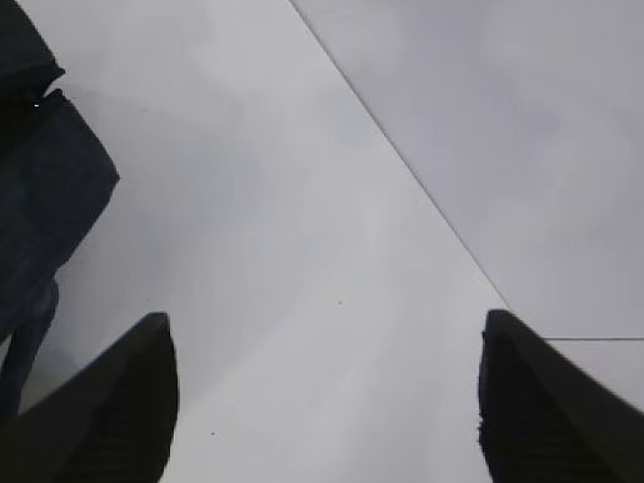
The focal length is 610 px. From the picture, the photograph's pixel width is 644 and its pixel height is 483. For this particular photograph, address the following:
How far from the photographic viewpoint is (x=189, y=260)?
36.7 cm

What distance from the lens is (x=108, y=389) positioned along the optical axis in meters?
0.089

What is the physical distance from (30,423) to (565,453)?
0.232ft

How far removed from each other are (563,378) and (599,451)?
1.9 cm

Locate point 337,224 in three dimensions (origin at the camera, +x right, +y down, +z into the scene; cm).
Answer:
(1.0, -1.1, 40.0)

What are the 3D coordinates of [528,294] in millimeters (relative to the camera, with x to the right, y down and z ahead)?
(145, 37, 430)

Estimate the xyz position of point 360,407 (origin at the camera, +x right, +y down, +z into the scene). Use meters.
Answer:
(0.024, 0.103, 0.385)

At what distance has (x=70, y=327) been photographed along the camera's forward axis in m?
0.339

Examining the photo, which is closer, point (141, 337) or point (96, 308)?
point (141, 337)

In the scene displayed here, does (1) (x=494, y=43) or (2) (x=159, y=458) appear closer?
(2) (x=159, y=458)

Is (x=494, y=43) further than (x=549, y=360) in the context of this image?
Yes

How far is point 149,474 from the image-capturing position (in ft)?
0.350

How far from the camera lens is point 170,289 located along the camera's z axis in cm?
36.1

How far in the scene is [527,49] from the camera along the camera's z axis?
0.394m

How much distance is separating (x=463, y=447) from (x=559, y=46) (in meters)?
0.263

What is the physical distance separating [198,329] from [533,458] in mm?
291

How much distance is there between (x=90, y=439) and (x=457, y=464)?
353mm

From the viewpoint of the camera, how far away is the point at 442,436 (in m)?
0.395

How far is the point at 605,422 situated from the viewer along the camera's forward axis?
3.14 inches

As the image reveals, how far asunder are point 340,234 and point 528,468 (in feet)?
1.004

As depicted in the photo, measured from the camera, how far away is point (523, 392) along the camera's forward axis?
0.097m
